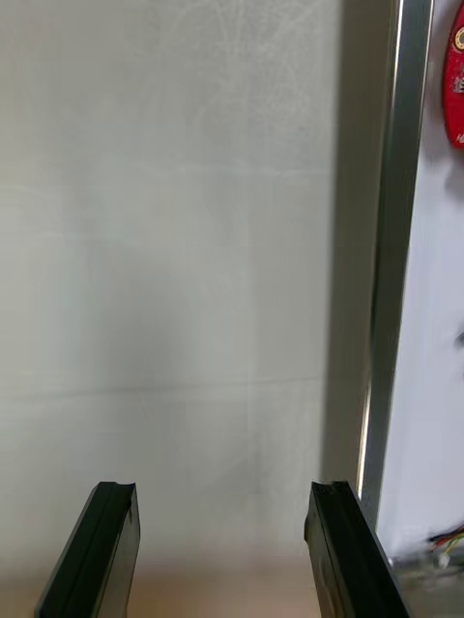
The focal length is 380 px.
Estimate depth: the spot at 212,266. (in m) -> 0.161m
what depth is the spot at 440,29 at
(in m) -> 0.137m
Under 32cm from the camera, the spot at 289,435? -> yes
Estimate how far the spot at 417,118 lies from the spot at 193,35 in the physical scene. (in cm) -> 8.9cm
